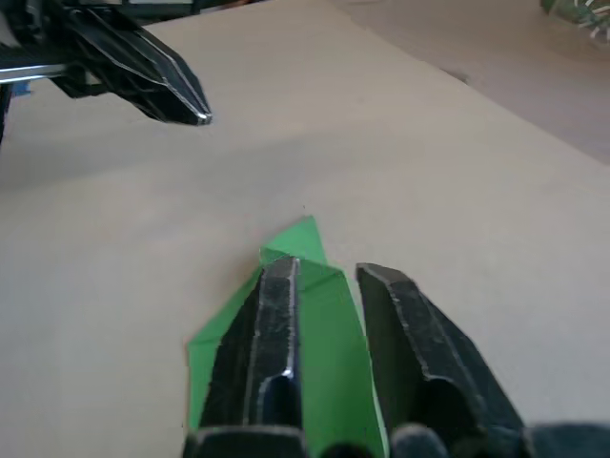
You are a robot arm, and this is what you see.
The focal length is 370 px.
[INFO] pixel (126, 16) observed depth: 158 millimetres
[INFO] pixel (403, 291) observed depth: 78 millimetres
[INFO] pixel (168, 287) observed depth: 183 millimetres
[INFO] pixel (571, 410) observed depth: 123 millimetres
[INFO] pixel (196, 310) observed depth: 172 millimetres
[INFO] pixel (230, 300) observed depth: 175 millimetres
[INFO] pixel (414, 347) distance from lens: 63 millimetres
[INFO] true distance pixel (126, 16) to pixel (414, 347): 174 millimetres
